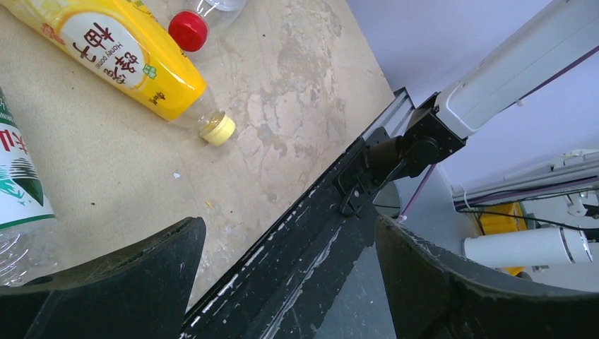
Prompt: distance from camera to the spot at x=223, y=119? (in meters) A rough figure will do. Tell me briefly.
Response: About 0.27 m.

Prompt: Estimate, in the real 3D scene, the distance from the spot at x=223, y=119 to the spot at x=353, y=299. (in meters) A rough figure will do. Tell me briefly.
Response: About 0.27 m apart.

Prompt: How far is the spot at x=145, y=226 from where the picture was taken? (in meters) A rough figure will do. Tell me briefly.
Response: Approximately 0.24 m.

